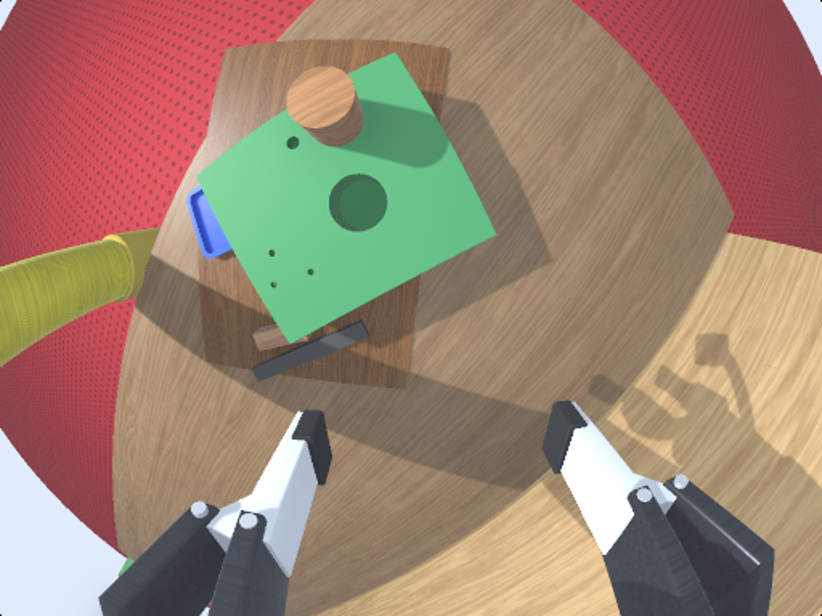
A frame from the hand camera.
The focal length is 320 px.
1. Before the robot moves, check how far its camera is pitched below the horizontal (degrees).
73°
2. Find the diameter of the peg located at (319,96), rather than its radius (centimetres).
4cm
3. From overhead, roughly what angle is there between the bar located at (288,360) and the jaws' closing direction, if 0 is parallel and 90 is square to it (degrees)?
22°
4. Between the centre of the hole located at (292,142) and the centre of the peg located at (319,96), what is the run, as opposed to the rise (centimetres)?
4cm
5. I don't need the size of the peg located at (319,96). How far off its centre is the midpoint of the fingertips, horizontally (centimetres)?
16cm
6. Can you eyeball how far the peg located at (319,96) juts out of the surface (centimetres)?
6cm
